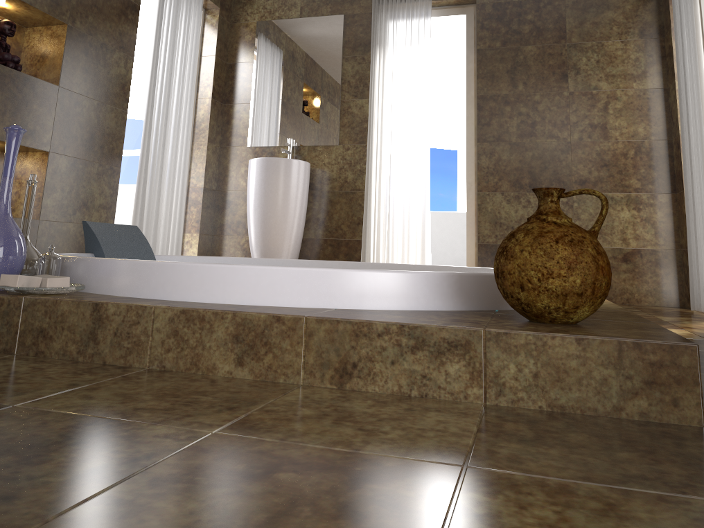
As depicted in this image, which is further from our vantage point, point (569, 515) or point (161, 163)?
point (161, 163)

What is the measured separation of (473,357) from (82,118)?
296 centimetres

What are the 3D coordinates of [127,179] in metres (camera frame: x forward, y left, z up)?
(4.70, 1.78, 0.66)

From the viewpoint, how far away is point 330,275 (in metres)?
1.37

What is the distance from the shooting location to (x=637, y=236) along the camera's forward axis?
3.96 metres

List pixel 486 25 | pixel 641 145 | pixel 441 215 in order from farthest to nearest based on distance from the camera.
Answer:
pixel 441 215
pixel 486 25
pixel 641 145

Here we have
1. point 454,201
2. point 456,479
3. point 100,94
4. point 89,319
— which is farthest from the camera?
point 454,201

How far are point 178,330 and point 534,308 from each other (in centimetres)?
71

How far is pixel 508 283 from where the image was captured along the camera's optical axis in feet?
4.01

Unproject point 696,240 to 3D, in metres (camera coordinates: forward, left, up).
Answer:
(3.30, -1.86, 0.13)

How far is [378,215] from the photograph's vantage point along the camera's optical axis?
4388mm

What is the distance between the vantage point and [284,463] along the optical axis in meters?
0.77

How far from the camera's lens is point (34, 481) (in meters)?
0.68

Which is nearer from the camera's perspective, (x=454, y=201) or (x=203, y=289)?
(x=203, y=289)

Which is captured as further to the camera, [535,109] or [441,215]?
[441,215]

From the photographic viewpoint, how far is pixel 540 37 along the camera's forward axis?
4.10m

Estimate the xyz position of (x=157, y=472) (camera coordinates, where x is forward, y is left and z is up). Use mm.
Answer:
(721, 212, -220)

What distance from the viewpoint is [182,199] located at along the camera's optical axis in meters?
4.25

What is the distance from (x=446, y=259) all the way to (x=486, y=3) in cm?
326

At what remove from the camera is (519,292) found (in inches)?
47.4

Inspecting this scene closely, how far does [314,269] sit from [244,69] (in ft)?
12.6

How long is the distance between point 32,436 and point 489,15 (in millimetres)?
4197

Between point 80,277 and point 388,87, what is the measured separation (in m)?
3.25
